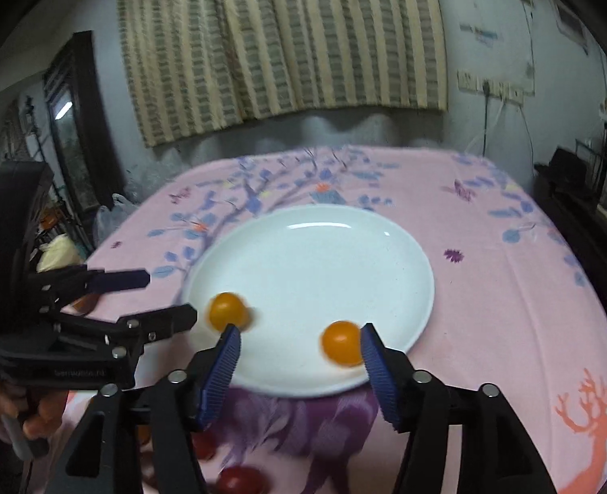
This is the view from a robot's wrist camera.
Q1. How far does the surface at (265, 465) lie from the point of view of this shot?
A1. roughly 12.7 cm

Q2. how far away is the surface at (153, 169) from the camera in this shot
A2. roughly 109.2 cm

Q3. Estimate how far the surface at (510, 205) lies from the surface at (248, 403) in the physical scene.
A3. roughly 47.1 cm

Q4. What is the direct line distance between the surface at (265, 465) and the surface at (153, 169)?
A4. roughly 135.4 cm

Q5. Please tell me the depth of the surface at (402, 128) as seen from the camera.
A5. roughly 87.9 cm

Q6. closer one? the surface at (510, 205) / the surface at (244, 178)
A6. the surface at (510, 205)

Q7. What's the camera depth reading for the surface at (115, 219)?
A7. roughly 100.9 cm

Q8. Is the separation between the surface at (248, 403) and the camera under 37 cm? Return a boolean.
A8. true

